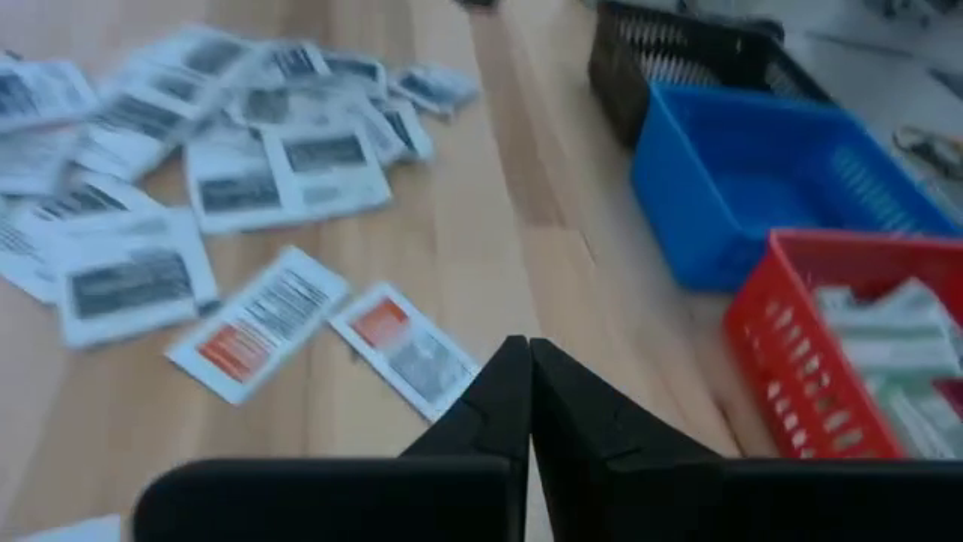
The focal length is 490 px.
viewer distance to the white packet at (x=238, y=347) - 18.2 centimeters.
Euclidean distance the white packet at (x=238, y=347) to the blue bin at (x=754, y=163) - 32.6 centimeters.
